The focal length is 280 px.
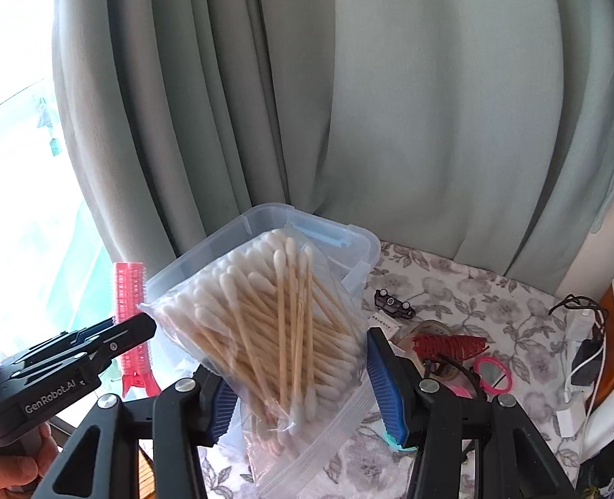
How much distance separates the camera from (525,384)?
0.270m

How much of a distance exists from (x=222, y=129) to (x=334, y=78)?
0.206 metres

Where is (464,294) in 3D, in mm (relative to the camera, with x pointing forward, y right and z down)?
(424, 278, 77)

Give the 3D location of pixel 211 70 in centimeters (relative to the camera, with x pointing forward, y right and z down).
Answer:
(35.7, -15.3, -29.0)

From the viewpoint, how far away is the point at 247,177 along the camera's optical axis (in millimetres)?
539

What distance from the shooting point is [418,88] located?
0.312 metres

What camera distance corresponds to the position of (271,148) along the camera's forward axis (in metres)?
0.504

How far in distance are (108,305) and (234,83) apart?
76.0 centimetres

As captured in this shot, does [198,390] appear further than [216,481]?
No

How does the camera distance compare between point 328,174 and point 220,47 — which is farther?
point 328,174

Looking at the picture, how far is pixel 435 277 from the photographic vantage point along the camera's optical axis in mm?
468

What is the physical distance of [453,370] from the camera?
0.277m

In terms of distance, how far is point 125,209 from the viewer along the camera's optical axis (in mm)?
275

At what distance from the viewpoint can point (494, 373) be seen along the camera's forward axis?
0.300 m

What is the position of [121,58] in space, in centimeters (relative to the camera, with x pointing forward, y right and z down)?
(21.0, -21.8, -23.0)

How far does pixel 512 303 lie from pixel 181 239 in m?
0.562

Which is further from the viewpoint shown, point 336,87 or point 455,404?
point 336,87

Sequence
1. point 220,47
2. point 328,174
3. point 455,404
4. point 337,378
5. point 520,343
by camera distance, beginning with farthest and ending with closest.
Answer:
point 328,174, point 220,47, point 520,343, point 337,378, point 455,404

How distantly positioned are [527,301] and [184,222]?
597mm

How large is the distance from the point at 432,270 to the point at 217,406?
1.614 ft

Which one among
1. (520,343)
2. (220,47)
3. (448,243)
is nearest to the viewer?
(520,343)

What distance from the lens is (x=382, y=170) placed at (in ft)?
1.440
